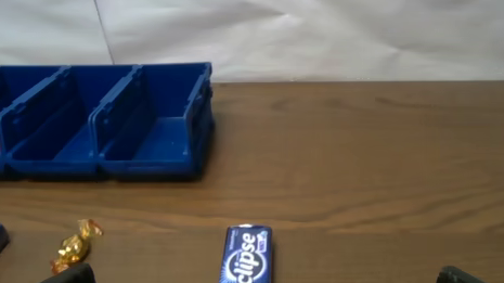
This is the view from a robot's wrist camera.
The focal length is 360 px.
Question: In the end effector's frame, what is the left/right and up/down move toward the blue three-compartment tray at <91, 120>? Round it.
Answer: 18 centimetres left / 6 centimetres down.

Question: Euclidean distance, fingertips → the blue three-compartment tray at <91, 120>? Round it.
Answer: 32 centimetres.

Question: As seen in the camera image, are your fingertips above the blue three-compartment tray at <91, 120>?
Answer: No.

